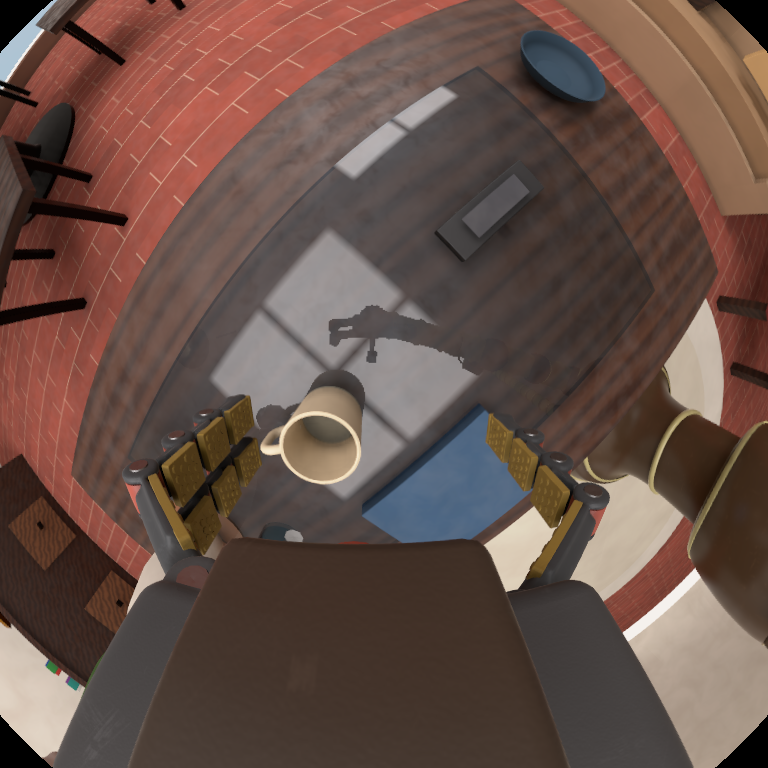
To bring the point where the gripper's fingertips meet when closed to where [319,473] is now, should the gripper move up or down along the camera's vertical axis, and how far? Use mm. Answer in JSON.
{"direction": "down", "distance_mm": 75}

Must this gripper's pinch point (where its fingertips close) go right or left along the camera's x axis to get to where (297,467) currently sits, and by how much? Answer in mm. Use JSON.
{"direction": "left", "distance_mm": 88}

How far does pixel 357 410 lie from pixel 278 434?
10.6cm

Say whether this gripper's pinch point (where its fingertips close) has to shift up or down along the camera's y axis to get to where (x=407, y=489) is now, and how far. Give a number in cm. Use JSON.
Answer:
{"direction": "down", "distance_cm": 11.9}

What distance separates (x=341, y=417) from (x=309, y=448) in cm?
9.6

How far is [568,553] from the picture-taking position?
66mm

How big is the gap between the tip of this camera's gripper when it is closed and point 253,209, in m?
0.325

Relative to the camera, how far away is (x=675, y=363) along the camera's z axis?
913mm

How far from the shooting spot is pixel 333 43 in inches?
21.74

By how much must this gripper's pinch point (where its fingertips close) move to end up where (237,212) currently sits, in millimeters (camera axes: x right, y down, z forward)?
(-178, -243, 147)

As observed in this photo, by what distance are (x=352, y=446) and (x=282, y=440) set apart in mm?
92

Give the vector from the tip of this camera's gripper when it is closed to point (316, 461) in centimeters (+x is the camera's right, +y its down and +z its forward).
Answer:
(-7.3, 6.6, 18.3)

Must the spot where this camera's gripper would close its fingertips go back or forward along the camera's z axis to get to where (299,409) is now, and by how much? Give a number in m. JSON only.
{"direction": "forward", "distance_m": 0.149}

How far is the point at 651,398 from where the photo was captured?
2.024 feet

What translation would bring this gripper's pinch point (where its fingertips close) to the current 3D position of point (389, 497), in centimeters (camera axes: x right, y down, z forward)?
(1.5, 13.1, 23.7)

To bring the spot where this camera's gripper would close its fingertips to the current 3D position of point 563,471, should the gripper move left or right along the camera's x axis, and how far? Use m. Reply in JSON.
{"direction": "right", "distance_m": 0.079}

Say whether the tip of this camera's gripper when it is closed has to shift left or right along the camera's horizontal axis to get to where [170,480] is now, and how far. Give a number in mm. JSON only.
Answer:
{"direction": "left", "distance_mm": 67}

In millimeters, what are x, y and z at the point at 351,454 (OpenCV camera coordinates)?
(-37, 81, 343)

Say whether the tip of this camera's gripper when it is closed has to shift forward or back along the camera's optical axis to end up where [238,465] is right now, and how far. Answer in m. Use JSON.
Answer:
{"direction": "back", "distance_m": 0.025}

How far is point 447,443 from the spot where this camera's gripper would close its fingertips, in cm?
24.2
